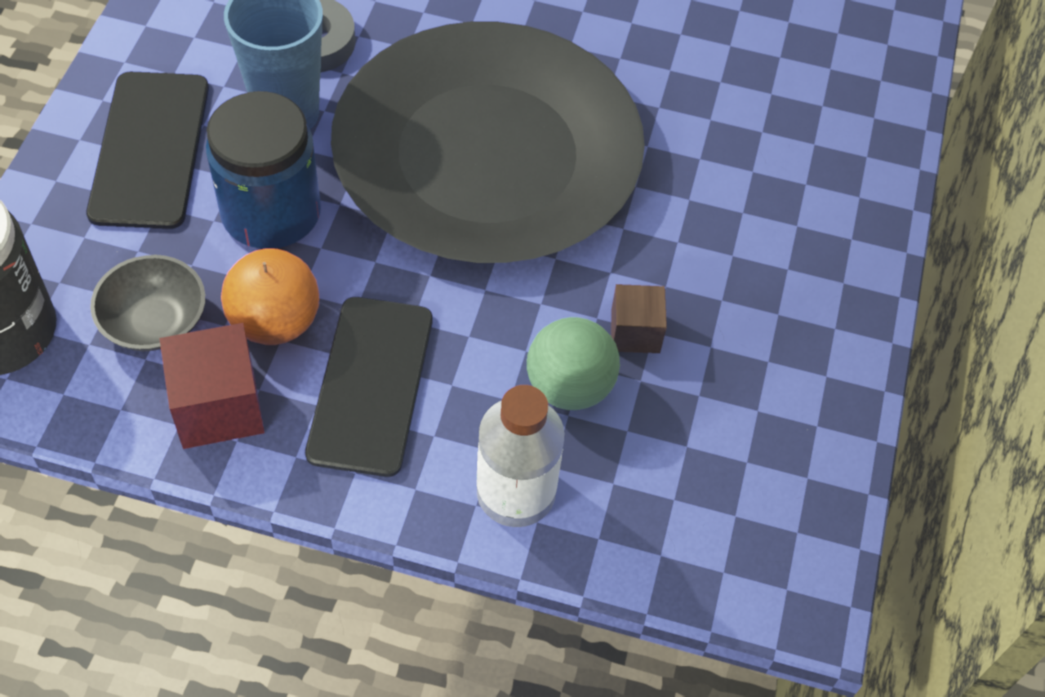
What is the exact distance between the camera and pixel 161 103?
1.159 m

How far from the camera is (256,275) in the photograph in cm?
100.6

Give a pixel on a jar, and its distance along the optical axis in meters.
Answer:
[263, 170], 1.015 meters

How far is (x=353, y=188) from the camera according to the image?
1103 millimetres

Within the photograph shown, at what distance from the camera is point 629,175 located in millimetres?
1123

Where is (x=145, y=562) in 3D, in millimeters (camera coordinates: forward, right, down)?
(1788, -476, 271)

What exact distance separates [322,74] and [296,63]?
11.8 cm

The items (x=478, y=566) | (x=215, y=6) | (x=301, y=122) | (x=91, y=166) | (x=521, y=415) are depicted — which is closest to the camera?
(x=521, y=415)

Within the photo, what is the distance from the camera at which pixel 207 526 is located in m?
1.818

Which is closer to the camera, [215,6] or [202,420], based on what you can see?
[202,420]

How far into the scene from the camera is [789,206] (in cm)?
114.3

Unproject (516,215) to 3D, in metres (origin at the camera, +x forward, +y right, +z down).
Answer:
(1.121, -0.005, -0.106)

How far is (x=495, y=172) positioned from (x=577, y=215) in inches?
3.23

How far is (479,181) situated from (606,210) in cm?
10.8

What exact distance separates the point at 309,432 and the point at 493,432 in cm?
16.4

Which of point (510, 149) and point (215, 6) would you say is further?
point (215, 6)

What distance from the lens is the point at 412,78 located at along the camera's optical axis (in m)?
1.181

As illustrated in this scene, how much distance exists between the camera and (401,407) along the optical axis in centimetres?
101.9
